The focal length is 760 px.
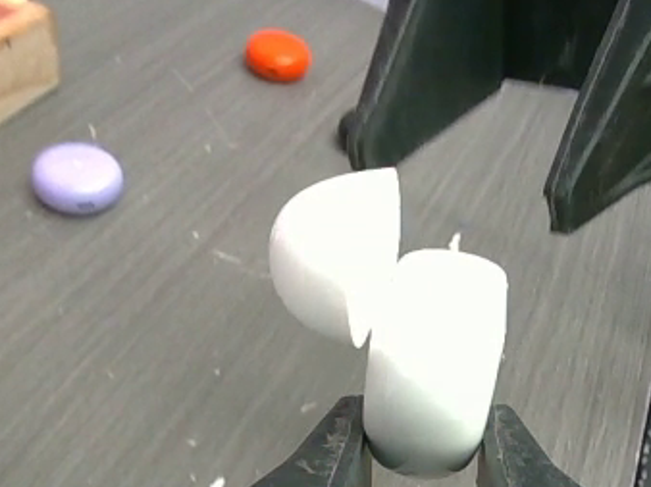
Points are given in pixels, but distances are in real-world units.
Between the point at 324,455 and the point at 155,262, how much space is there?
1.147 feet

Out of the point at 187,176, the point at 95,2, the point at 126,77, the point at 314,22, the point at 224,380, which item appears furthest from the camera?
the point at 314,22

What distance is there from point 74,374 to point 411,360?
1.007ft

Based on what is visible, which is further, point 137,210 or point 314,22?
point 314,22

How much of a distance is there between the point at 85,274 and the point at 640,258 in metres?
0.376

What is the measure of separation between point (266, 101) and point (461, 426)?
0.500 meters

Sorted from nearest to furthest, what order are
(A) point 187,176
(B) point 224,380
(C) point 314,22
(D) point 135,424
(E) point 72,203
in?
1. (D) point 135,424
2. (B) point 224,380
3. (E) point 72,203
4. (A) point 187,176
5. (C) point 314,22

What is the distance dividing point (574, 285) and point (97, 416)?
12.24 inches

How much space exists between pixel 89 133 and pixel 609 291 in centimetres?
36.0

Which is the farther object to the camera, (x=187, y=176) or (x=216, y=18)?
(x=216, y=18)

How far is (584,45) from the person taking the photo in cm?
21.3

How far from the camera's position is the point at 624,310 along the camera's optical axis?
0.489 m

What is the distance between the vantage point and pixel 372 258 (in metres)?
0.118

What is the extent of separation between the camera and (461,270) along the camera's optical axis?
11.4 centimetres

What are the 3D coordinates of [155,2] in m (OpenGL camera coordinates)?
(-0.135, 0.193, -0.661)

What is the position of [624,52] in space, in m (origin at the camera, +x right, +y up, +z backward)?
(0.061, 0.039, -0.152)

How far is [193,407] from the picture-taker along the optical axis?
37.6cm

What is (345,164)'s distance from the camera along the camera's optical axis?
549 millimetres

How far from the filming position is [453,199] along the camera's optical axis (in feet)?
1.786

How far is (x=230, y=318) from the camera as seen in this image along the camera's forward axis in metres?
0.424

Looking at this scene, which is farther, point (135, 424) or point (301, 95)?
point (301, 95)

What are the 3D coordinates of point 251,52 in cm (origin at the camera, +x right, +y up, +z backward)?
(-5.4, 14.3, -60.7)

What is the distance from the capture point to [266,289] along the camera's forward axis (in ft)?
1.460
